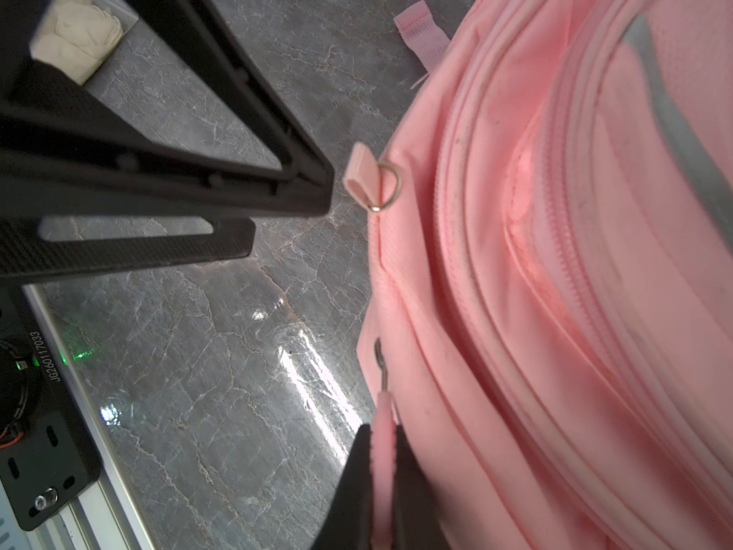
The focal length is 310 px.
**Question:** What's the distance from my viewpoint to the surface at 601,186?
Options: 12.4 centimetres | 7.9 centimetres | 19.4 centimetres
**Answer:** 7.9 centimetres

**Question:** Estimate the distance from the camera to the surface at 200,435.
Options: 23.7 centimetres | 40.6 centimetres
**Answer:** 23.7 centimetres

**Question:** Estimate depth: the surface at 469,162.
Options: 17.4 centimetres | 4.3 centimetres | 8.7 centimetres | 34.8 centimetres
**Answer:** 8.7 centimetres

